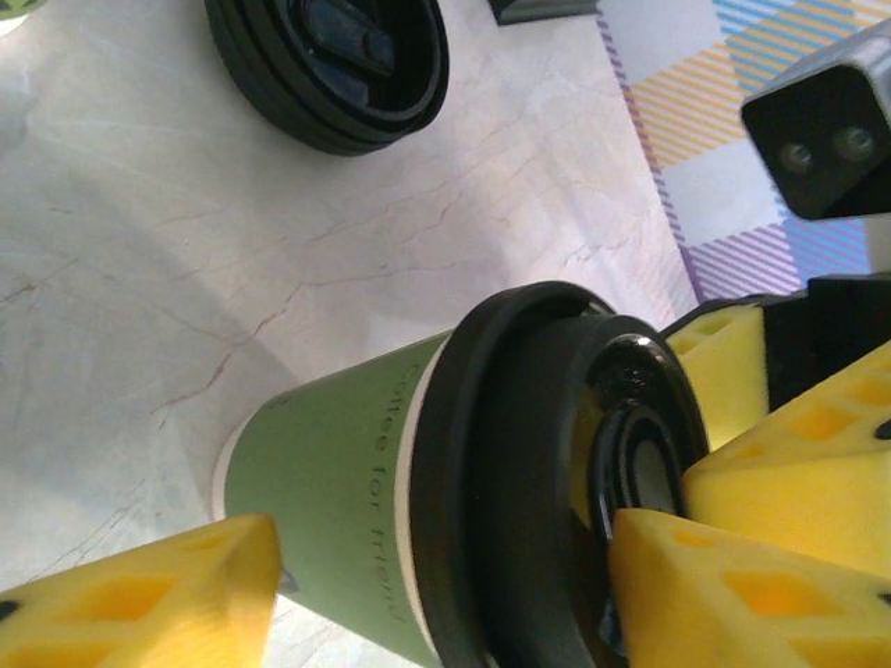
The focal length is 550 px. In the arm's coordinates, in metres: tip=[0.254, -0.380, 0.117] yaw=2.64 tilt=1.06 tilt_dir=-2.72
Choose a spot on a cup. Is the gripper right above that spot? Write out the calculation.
Cup: at (348, 501)
Where the gripper would land: (442, 542)
Gap right in the picture ~ -0.002 m
Gap up in the picture ~ 0.007 m
Picture right, in the arm's axes = (cos(yaw), sin(yaw)) = (cos(2.64), sin(2.64)) = (-0.877, 0.481)
Picture up, in the arm's axes = (-sin(yaw), cos(yaw)) = (-0.481, -0.877)
Move = gap right * picture right + gap up * picture up = -0.002 * (-0.877, 0.481) + 0.007 * (-0.481, -0.877) = (-0.002, -0.007) m
Goal = tip + move = (0.254, -0.380) + (-0.002, -0.007) = (0.252, -0.387) m
Length of the move = sqrt((-0.002)**2 + (-0.007)**2) = 0.007 m
Lined up (within 0.02 m)? 0.007 < 0.02, so yes
